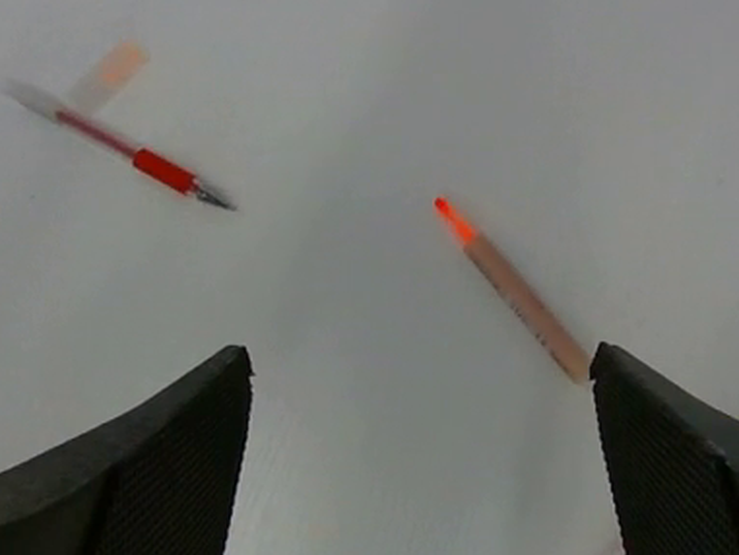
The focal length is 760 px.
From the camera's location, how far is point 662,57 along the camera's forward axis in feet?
1.161

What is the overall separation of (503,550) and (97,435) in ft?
0.773

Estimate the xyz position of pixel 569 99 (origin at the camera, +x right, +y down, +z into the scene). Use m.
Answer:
(0.095, -0.084, 0.352)

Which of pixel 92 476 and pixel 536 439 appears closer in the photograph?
pixel 92 476

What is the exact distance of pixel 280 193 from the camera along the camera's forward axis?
0.355 meters

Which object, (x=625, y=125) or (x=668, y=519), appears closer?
(x=668, y=519)

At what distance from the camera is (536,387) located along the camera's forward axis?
31.7 centimetres

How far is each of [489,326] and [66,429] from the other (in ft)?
0.612

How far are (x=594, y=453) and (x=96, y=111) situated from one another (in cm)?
28.1

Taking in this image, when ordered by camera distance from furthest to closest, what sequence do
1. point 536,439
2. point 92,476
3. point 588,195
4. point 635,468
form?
point 588,195 → point 536,439 → point 635,468 → point 92,476

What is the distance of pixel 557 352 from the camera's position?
12.49 inches

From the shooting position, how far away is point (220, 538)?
0.430 feet

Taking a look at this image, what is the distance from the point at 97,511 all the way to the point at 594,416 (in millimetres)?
260

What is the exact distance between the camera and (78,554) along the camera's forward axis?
81 mm

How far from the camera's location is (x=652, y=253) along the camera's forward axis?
0.327 meters

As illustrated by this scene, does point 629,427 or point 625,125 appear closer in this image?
point 629,427

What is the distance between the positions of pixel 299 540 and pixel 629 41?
0.898ft

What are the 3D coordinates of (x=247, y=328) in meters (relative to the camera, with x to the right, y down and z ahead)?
(-0.053, 0.022, 0.339)

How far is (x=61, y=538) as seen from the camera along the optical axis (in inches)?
3.06

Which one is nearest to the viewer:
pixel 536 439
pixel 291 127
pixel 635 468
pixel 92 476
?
pixel 92 476

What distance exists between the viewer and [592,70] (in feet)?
1.166

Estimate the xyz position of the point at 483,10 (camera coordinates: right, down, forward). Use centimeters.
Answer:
(5.7, -13.3, 37.1)

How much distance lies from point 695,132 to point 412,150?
0.133 meters
